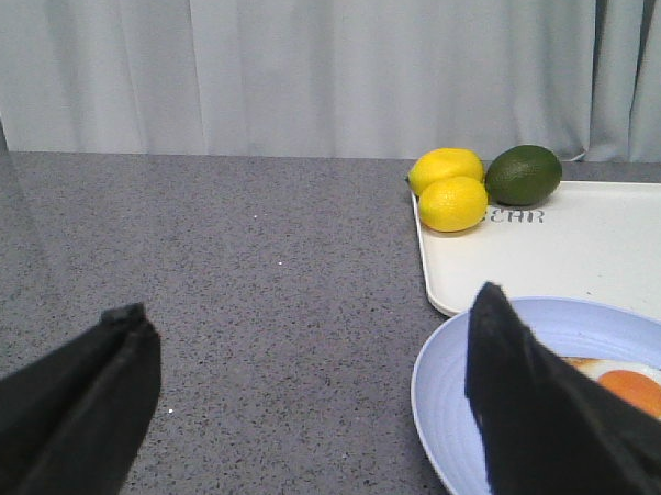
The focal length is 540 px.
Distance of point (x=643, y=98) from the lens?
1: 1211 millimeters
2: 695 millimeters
2
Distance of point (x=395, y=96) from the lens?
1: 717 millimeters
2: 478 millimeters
1
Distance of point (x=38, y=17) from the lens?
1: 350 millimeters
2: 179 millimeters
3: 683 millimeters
3
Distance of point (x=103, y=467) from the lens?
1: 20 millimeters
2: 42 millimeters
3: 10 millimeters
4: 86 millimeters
4
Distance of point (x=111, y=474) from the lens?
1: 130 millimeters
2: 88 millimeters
2
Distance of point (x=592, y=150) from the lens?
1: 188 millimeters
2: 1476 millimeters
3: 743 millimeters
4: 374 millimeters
3
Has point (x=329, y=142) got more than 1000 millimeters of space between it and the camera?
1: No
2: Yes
1
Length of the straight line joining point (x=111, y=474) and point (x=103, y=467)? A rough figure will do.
4 millimeters.
